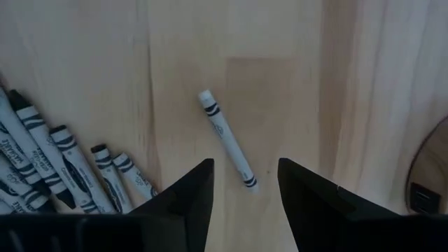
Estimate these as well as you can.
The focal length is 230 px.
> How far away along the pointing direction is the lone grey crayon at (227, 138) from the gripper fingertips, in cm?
4.9 centimeters
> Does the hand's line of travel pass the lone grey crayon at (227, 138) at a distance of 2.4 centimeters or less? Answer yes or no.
yes
